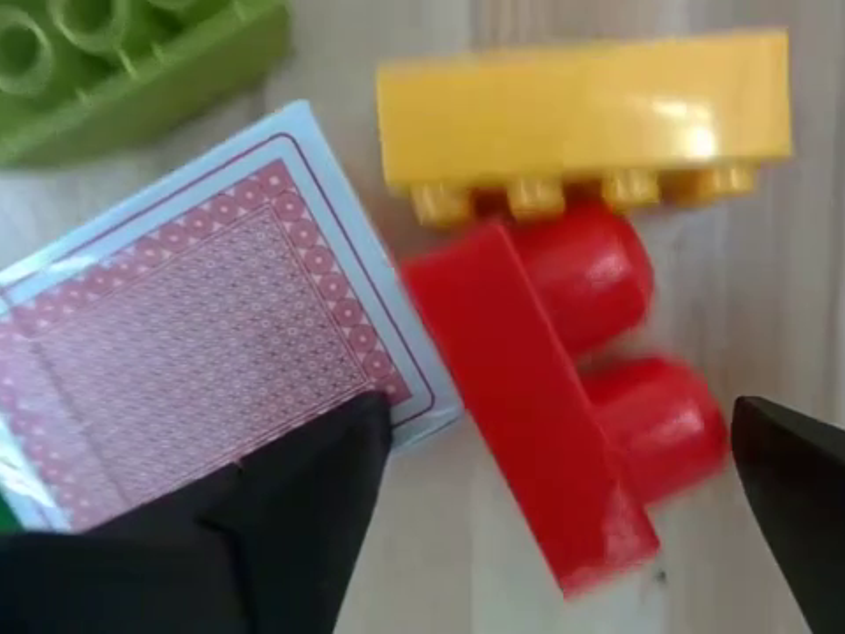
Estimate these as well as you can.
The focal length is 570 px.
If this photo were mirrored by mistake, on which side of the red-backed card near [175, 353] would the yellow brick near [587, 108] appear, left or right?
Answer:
left
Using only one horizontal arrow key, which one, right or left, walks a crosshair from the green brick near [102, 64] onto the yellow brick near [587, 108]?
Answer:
right
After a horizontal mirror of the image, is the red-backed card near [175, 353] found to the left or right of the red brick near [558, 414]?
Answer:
right
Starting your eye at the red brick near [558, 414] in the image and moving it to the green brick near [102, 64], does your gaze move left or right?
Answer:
left
